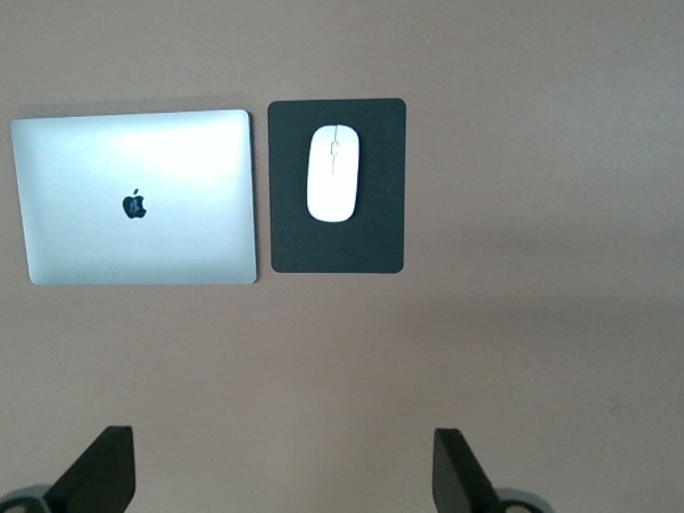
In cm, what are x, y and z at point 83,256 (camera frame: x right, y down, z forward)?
(-33.3, 0.0, 63.5)

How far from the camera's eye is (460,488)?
0.401 feet

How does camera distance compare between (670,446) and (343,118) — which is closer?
(343,118)

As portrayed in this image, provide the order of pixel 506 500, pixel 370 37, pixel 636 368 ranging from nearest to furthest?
pixel 506 500, pixel 370 37, pixel 636 368

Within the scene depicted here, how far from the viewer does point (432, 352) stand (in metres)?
0.648

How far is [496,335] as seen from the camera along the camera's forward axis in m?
0.642

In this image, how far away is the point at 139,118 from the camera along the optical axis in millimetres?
602

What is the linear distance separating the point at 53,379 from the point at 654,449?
79.6cm

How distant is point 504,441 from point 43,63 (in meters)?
0.748

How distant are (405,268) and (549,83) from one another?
26.7 cm

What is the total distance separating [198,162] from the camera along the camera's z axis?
0.608 meters

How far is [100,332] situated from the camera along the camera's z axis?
2.152 ft

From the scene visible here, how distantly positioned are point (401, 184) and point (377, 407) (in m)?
0.288

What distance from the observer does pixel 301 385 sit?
2.167 ft

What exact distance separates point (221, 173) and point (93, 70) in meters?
0.199

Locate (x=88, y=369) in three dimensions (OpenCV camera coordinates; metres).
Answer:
(-0.342, 0.153, 0.666)

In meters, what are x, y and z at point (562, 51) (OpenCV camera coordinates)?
(0.247, -0.230, 0.584)

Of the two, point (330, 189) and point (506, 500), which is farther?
point (330, 189)

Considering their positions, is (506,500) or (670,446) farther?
(670,446)

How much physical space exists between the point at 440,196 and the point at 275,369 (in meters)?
0.303

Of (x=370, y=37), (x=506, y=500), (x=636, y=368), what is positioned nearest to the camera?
(x=506, y=500)

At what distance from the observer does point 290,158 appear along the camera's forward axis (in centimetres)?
61.2

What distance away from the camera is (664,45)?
0.580 meters
